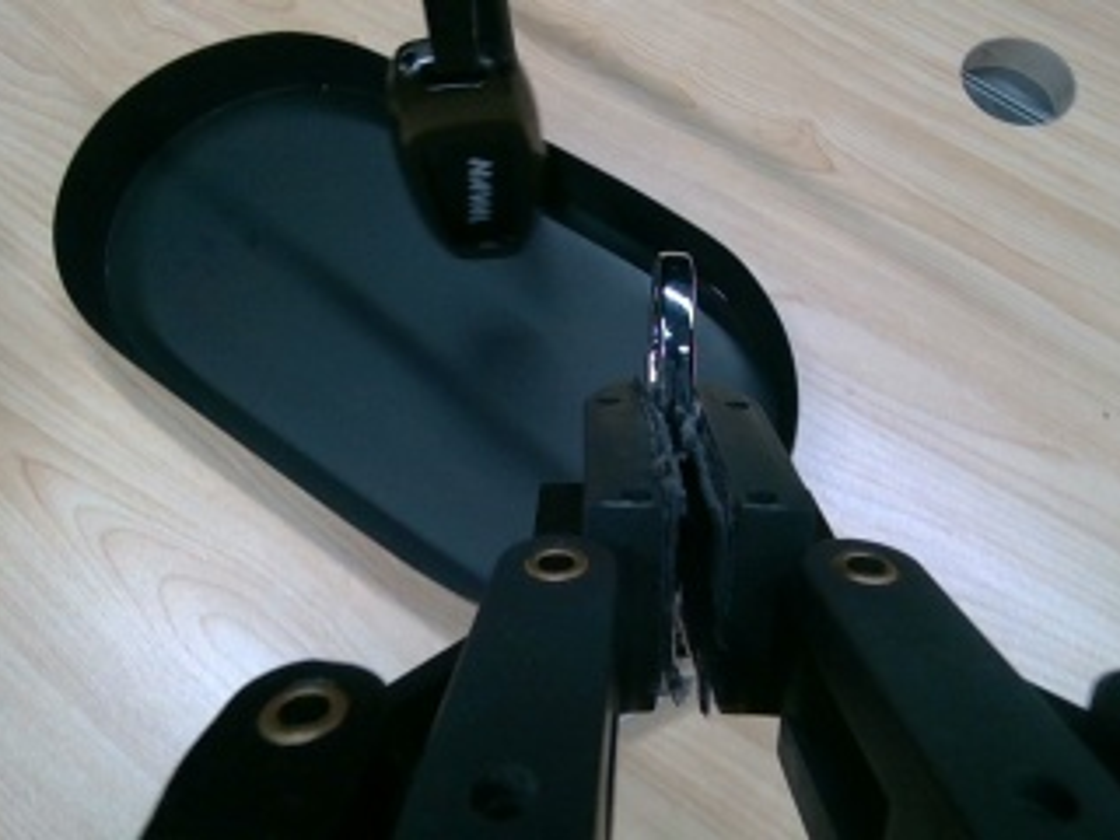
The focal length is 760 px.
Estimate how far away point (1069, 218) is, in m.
0.312
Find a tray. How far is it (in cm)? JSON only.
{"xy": [89, 166], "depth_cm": 29.6}
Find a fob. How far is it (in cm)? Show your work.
Pixel: (467, 166)
Opposite edges: (401, 143), (533, 110)
Apparent span = sqrt((533 - 401)^2 + (143 - 110)^2) = 136 px
Actual span: about 3.7 cm
Depth = focal length * actual span / apparent span = 760 * 3.7 / 136 = 20.7 cm
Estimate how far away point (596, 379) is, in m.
0.286
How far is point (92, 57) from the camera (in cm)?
34.4
